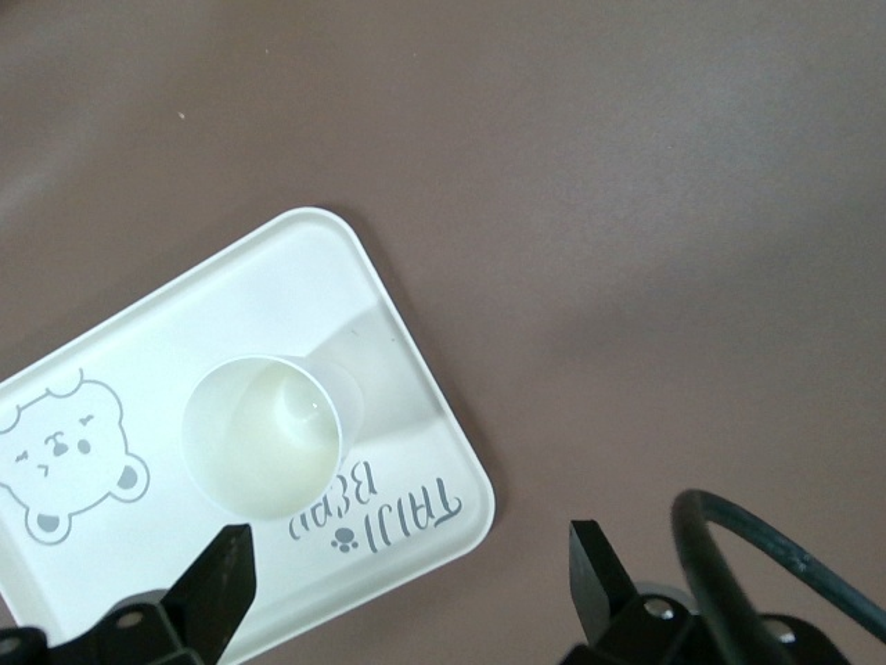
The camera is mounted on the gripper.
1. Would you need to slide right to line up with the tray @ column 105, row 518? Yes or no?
No.
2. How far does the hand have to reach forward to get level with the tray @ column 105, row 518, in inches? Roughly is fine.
7 in.
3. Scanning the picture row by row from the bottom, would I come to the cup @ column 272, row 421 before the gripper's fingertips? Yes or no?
No.
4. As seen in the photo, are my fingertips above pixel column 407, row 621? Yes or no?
Yes.
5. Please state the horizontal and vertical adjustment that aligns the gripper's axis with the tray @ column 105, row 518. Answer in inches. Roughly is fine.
Left: 8 in; down: 3 in.
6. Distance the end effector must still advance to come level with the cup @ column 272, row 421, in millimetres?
147 mm.
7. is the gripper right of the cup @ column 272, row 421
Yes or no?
Yes.
